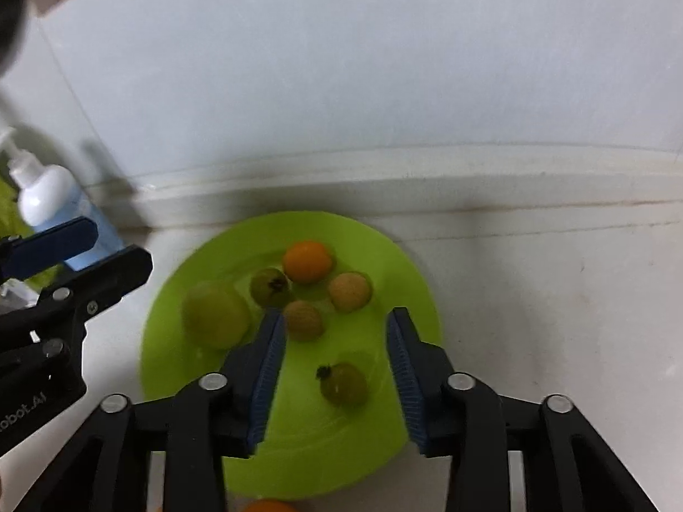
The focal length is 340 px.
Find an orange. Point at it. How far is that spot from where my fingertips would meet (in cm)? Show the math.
Where the fingertips would meet: pixel (337, 319), depth ~ 12.9 cm
Orange: pixel (307, 263), depth ~ 24.7 cm
Ahead = object depth - fingertip depth = 24.7 - 12.9 = 11.8 cm
Right of the fingertips ~ -2.1 cm
Down from the fingertips ~ -0.9 cm
Straight-line distance = sqrt(ahead**2 + right**2 + down**2) = sqrt(11.8**2 + (-2.1)**2 + (-0.9)**2) = 12.0 cm
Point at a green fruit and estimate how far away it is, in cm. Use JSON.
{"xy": [344, 385], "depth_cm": 19.0}
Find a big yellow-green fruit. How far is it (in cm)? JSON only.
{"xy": [214, 310], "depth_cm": 21.1}
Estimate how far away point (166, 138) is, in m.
0.263
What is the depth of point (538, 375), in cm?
19.2
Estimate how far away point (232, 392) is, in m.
0.075
